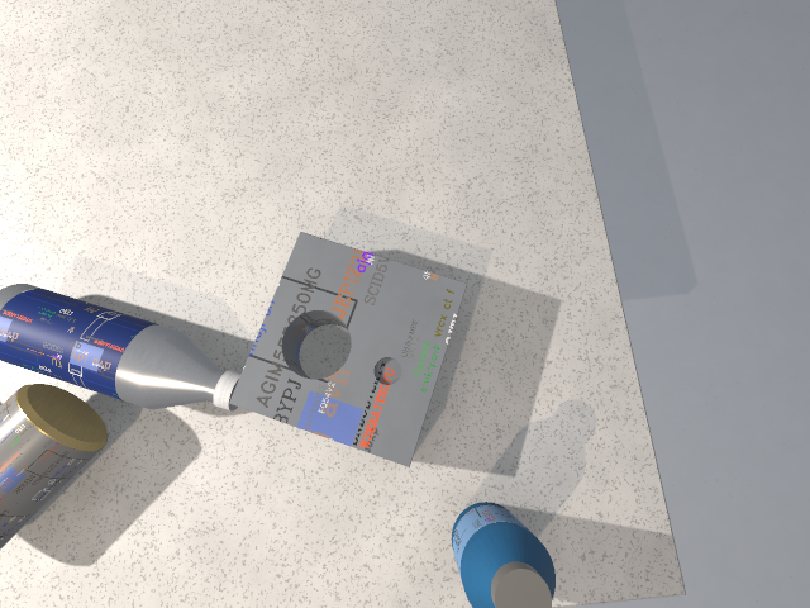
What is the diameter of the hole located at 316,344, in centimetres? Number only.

5.3

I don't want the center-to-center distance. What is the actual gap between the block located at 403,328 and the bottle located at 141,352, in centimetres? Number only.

0.4

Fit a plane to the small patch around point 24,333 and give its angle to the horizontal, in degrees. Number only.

8

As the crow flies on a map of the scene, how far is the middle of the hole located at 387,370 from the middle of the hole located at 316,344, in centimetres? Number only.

5.8

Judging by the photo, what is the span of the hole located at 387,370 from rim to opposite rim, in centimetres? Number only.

2.1

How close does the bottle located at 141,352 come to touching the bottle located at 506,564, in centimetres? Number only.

19.5

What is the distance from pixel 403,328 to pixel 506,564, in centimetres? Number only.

16.8

